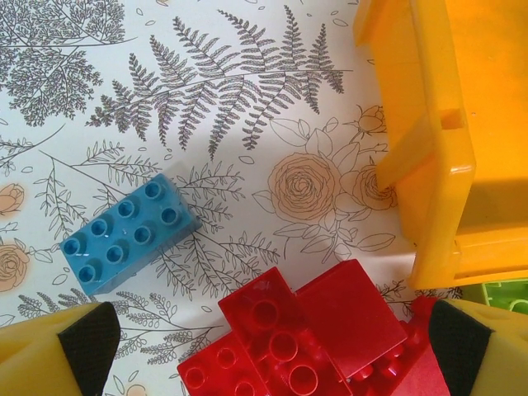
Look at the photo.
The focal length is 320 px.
(1) In a top-to-bottom list of what's in the photo, would the lime brick at (504,294) be placed after the lone blue brick at (130,233)?
Solution: yes
(2) To put a marker next to the lone blue brick at (130,233) on the side nearest the lime brick at (504,294), should it go on the right or left of the lone blue brick at (130,233) in the photo?
Solution: right
(3) If this photo were printed mirror-reversed across a two-page spread, which page would the lime brick at (504,294) be on, right or left?
Solution: left
(4) Panning which way, left or right, would carry the lone blue brick at (130,233) out of view before it ever reaches the centre?
Solution: right
